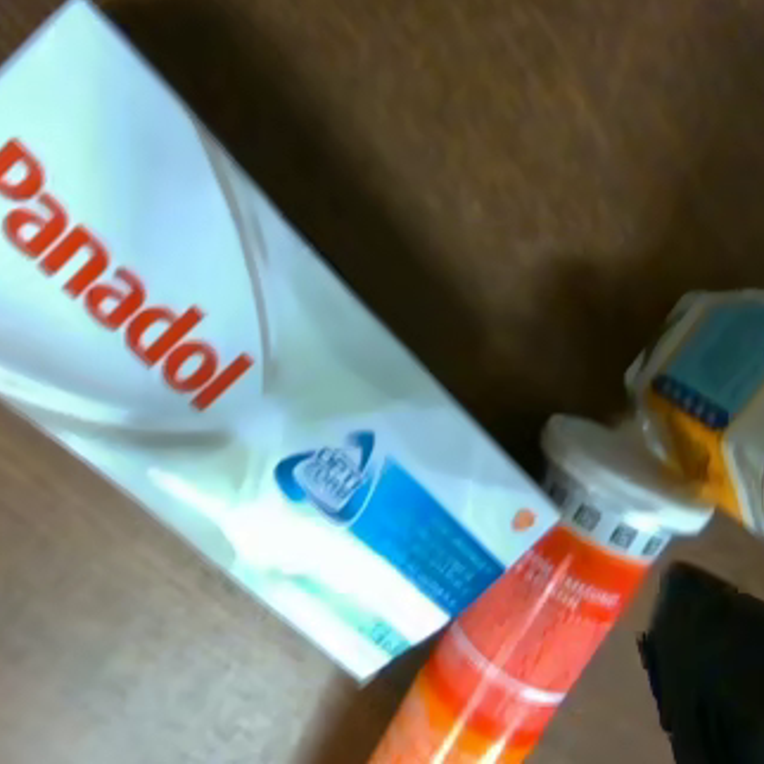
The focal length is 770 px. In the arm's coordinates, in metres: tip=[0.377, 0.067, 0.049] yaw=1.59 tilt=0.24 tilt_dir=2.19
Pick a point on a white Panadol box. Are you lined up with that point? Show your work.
White Panadol box: at (69, 245)
Where the gripper would land: (234, 474)
Error right in the image ≈ -0.023 m
Error up in the image ≈ 0.039 m
Image right, in the arm's axes = (cos(yaw), sin(yaw)) = (cos(1.59), sin(1.59)) = (-0.019, 1.000)
Image up, in the arm's axes = (-sin(yaw), cos(yaw)) = (-1.000, -0.019)
Move = error right × image right + error up × image up = -0.023 × (-0.019, 1.000) + 0.039 × (-1.000, -0.019) = (-0.039, -0.024) m
Target = tip + move = (0.377, 0.067) + (-0.039, -0.024) = (0.338, 0.043) m
Length of the move = √((-0.039)² + (-0.024)²) = 0.046 m
Lined up (within 0.02 m)? 0.046 ≥ 0.02, so no
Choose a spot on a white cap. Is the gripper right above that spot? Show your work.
White cap: at (596, 454)
Where the gripper would land: (234, 474)
Error right in the image ≈ 0.071 m
Error up in the image ≈ -0.004 m
Image right, in the arm's axes = (cos(yaw), sin(yaw)) = (cos(1.59), sin(1.59)) = (-0.019, 1.000)
Image up, in the arm's axes = (-sin(yaw), cos(yaw)) = (-1.000, -0.019)
Move = error right × image right + error up × image up = 0.071 × (-0.019, 1.000) + (-0.004) × (-1.000, -0.019) = (0.003, 0.071) m
Target = tip + move = (0.377, 0.067) + (0.003, 0.071) = (0.380, 0.138) m
Length of the move = √(0.003² + 0.071²) = 0.071 m
Lined up (within 0.02 m)? 0.071 ≥ 0.02, so no
